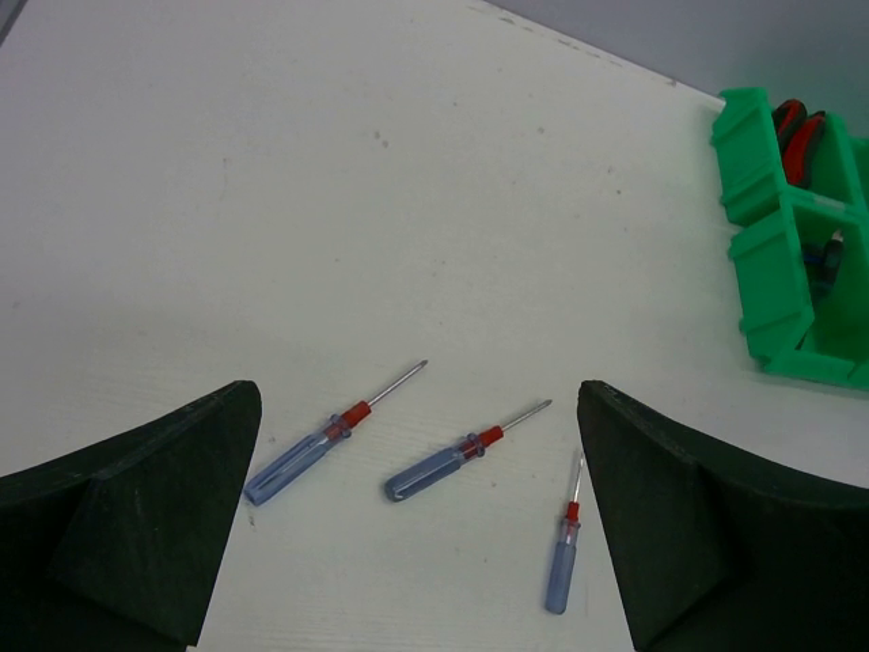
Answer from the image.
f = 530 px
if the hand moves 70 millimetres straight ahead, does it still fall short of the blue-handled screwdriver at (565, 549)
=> no
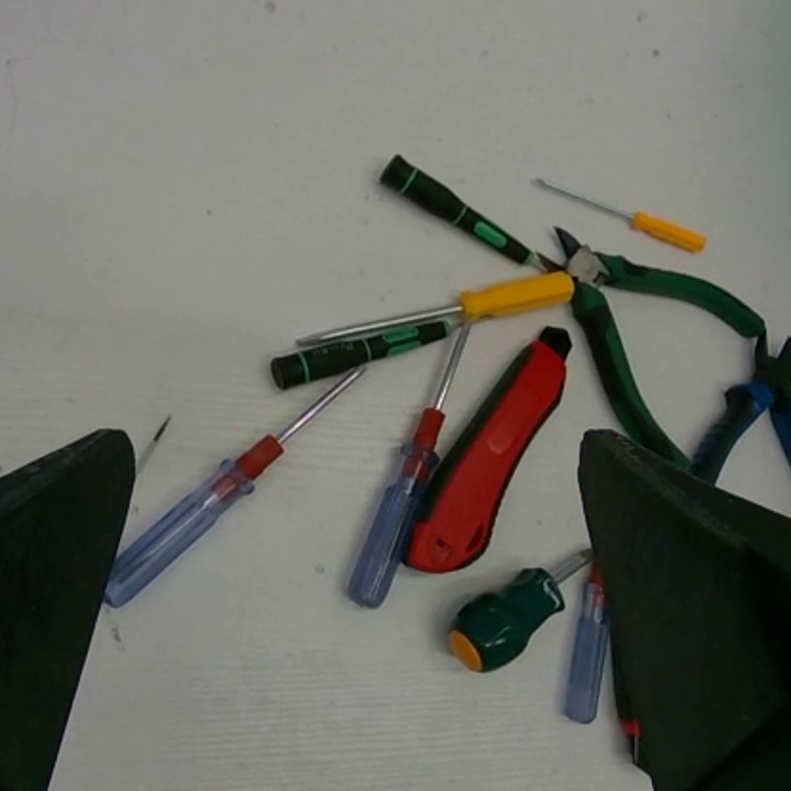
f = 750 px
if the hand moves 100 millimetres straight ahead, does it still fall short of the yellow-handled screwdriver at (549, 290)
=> yes
